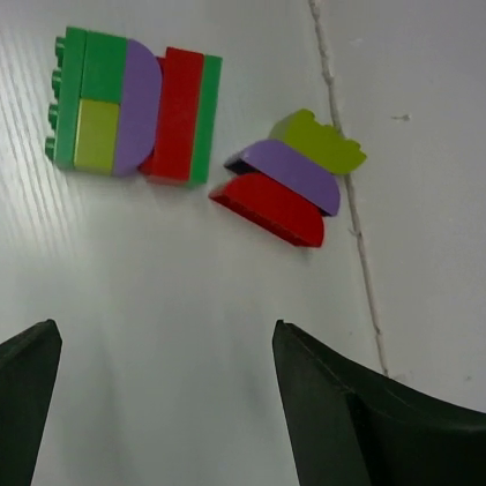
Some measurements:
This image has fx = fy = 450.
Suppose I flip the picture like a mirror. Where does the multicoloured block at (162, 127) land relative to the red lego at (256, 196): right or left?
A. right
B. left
A

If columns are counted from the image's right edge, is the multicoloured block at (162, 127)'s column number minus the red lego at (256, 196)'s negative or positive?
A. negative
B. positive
B

